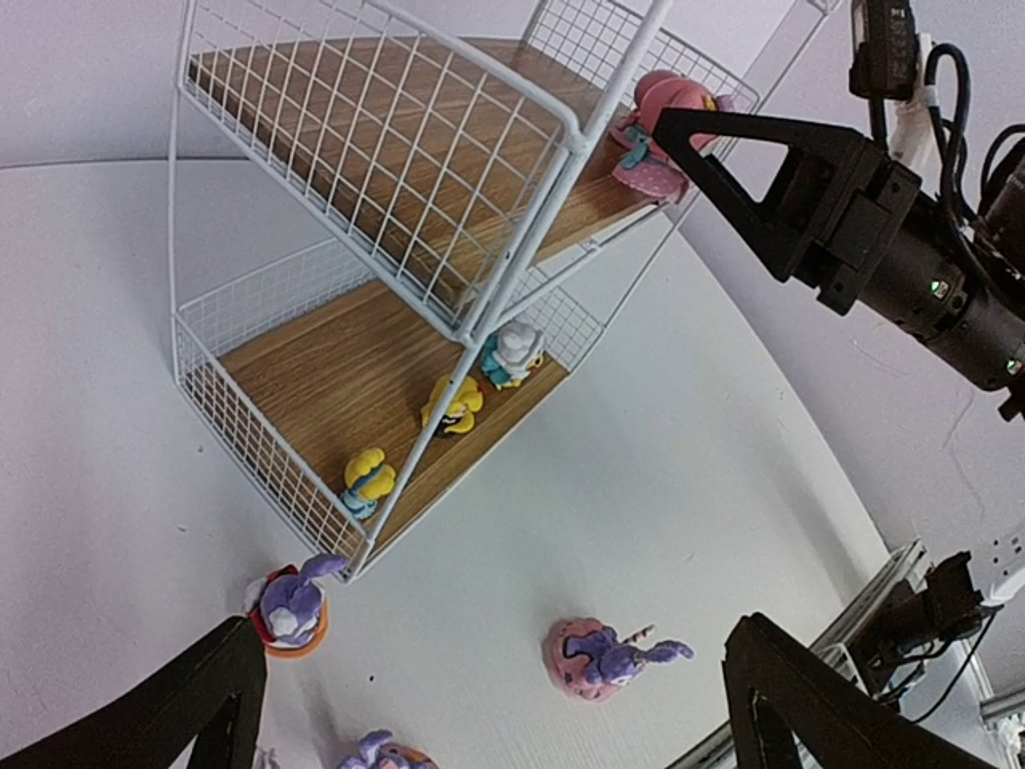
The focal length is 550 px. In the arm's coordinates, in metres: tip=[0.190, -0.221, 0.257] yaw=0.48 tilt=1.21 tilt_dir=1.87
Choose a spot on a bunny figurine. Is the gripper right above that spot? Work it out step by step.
Bunny figurine: at (285, 604)
Going straight down, the gripper lands at: (312, 723)
Offset right in the image ≈ -0.031 m
Offset up in the image ≈ 0.053 m
Image right, in the arm's axes = (cos(yaw), sin(yaw)) = (cos(0.48), sin(0.48)) = (0.887, 0.462)
Image up, in the arm's axes = (-sin(yaw), cos(yaw)) = (-0.462, 0.887)
Move = offset right × image right + offset up × image up = -0.031 × (0.887, 0.462) + 0.053 × (-0.462, 0.887) = (-0.052, 0.033) m
New position = tip + move = (0.190, -0.221) + (-0.052, 0.033) = (0.138, -0.188) m
Length of the move = √((-0.052)² + 0.033²) = 0.062 m
Lined up (within 0.02 m)? 0.062 ≥ 0.02, so no
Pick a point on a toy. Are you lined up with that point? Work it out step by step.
Toy: at (593, 664)
Going straight down, the gripper lands at: (312, 723)
Offset right in the image ≈ 0.173 m
Offset up in the image ≈ 0.052 m
Image right, in the arm's axes = (cos(yaw), sin(yaw)) = (cos(0.48), sin(0.48)) = (0.887, 0.462)
Image up, in the arm's axes = (-sin(yaw), cos(yaw)) = (-0.462, 0.887)
Move = offset right × image right + offset up × image up = 0.173 × (0.887, 0.462) + 0.052 × (-0.462, 0.887) = (0.129, 0.126) m
New position = tip + move = (0.190, -0.221) + (0.129, 0.126) = (0.319, -0.095) m
Length of the move = √(0.129² + 0.126²) = 0.180 m
Lined up (within 0.02 m)? 0.180 ≥ 0.02, so no
